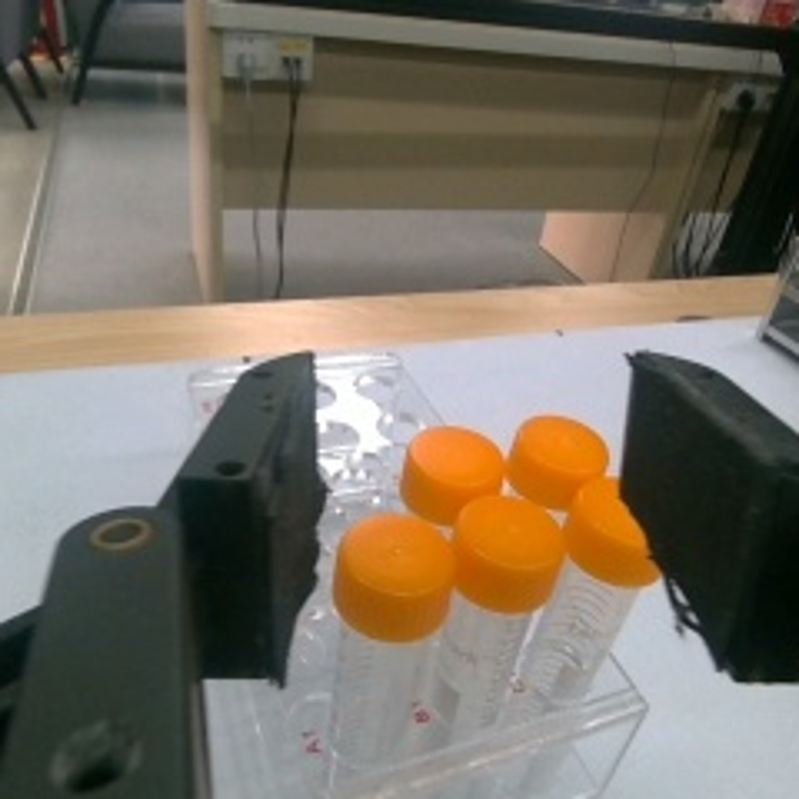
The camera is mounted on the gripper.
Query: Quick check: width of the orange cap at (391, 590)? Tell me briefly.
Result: I'd put it at 1.9 cm.
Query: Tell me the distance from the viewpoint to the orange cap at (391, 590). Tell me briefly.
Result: It's about 11.9 cm away.
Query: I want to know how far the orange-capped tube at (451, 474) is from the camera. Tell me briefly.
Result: The depth is 14.4 cm.
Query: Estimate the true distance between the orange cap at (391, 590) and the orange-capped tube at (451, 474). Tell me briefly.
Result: My estimate is 3.2 cm.
